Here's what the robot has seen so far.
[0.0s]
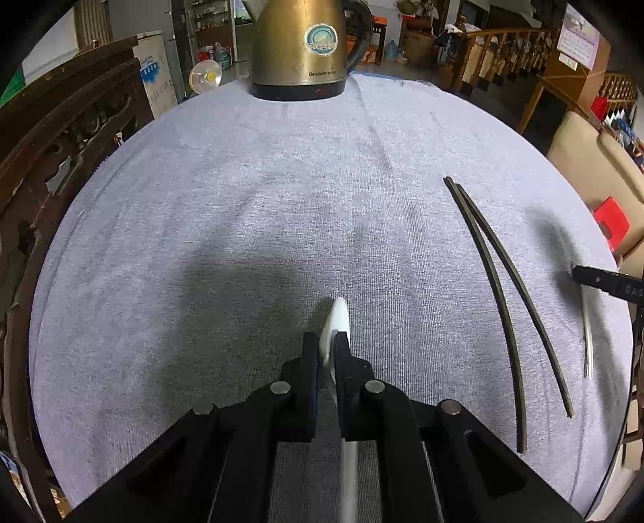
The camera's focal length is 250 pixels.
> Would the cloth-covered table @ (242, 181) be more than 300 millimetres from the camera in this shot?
no
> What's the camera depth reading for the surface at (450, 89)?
around 2018 millimetres
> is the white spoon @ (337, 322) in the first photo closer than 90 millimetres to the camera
no
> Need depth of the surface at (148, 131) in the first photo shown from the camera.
around 269 millimetres
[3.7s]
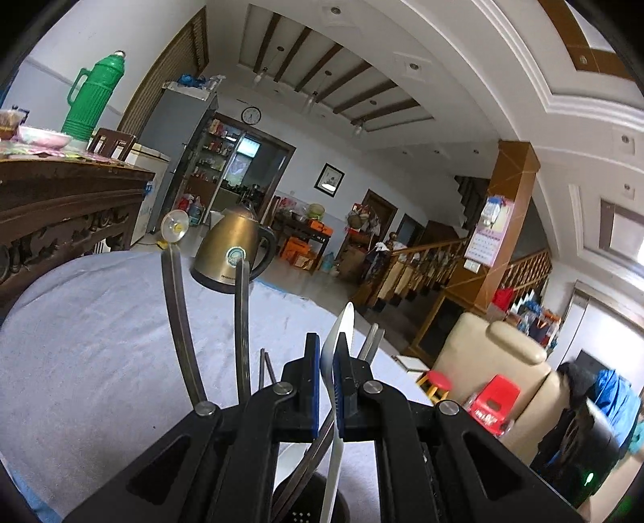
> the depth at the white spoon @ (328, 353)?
around 115 millimetres
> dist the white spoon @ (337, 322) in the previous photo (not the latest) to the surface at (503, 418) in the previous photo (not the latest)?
around 134 millimetres
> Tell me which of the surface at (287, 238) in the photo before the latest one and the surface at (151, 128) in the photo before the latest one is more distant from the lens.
the surface at (151, 128) in the photo before the latest one
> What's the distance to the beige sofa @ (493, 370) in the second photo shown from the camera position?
around 1378 millimetres
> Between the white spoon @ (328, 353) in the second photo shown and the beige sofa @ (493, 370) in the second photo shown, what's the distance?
around 1885 millimetres
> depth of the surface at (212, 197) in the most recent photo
around 4034 millimetres
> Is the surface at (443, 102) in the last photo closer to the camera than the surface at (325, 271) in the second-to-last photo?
no
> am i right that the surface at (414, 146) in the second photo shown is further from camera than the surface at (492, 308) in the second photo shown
yes
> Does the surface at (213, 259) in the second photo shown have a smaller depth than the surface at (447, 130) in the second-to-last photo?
no
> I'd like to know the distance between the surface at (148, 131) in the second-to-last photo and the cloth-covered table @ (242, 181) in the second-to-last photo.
around 260 millimetres
